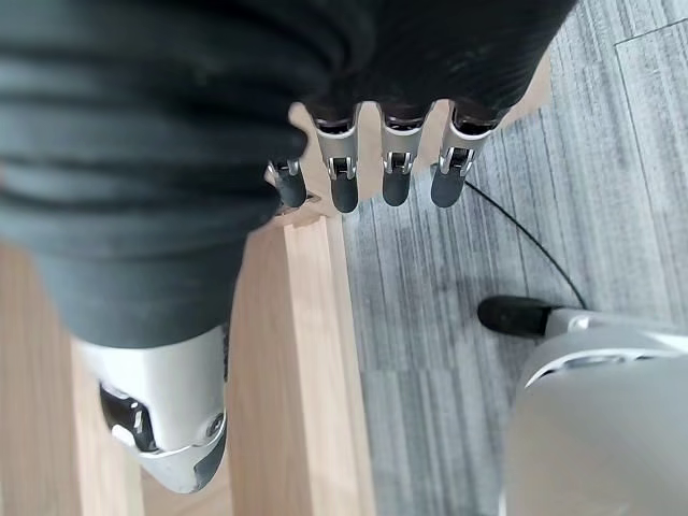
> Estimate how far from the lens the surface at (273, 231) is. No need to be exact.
Looks like 77 cm.
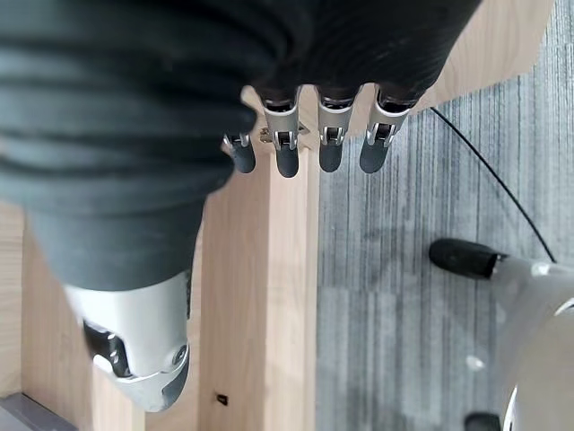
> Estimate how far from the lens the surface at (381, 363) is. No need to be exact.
Looks like 64 cm.
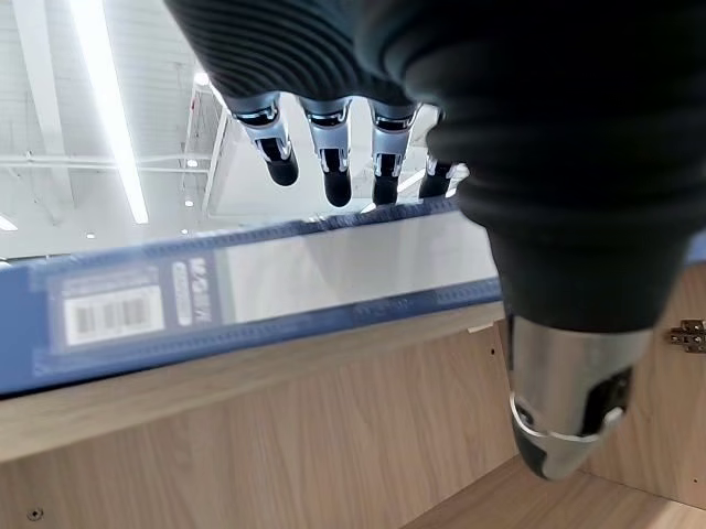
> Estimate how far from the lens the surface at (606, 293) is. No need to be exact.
Looks like 6 cm.
